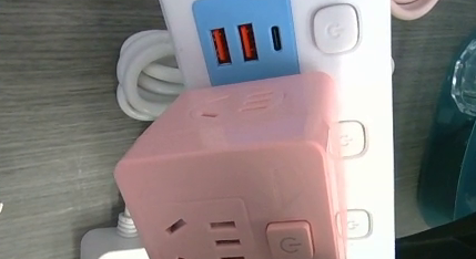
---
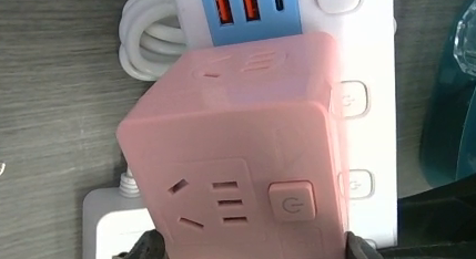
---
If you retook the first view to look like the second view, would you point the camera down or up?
down
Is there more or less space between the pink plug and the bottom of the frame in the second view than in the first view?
more
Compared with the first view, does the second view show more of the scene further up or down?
down
